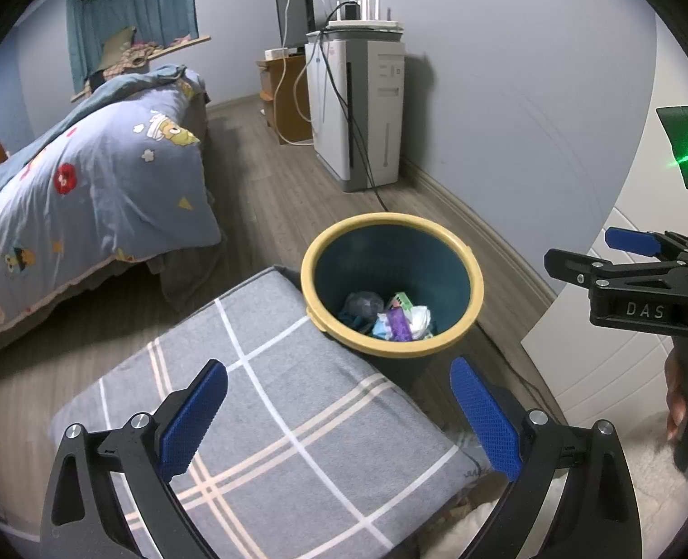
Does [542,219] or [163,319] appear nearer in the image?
[542,219]

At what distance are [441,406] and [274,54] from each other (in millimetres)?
1547

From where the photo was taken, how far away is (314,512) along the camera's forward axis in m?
0.209

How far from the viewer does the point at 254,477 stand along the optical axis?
0.234m

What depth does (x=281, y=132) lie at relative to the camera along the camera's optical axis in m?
1.322

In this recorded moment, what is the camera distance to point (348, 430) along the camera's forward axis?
0.269 metres

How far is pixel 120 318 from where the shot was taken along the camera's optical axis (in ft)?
2.089

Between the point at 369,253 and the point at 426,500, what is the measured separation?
397 millimetres

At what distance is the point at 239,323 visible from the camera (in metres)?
0.364

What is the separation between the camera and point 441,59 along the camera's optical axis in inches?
23.90

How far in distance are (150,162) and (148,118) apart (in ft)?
0.385

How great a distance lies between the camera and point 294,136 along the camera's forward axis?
4.477 ft

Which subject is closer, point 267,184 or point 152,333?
point 152,333

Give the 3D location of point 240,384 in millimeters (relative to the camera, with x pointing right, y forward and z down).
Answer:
(-127, 308, 128)

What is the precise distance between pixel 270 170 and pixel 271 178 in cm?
8.4

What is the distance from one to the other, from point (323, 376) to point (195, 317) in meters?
0.215

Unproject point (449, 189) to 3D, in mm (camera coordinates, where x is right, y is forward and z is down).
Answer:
(355, 856, -301)

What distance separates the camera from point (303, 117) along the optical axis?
126.4cm

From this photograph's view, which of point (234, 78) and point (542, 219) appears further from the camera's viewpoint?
point (234, 78)

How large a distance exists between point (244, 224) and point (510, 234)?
83.4 centimetres

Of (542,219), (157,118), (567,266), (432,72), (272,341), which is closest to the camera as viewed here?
(567,266)

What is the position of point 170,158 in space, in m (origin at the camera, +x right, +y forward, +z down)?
(-0.348, 0.444, -0.246)

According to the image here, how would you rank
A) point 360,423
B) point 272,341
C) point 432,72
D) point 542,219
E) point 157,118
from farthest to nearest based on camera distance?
point 432,72
point 542,219
point 157,118
point 272,341
point 360,423
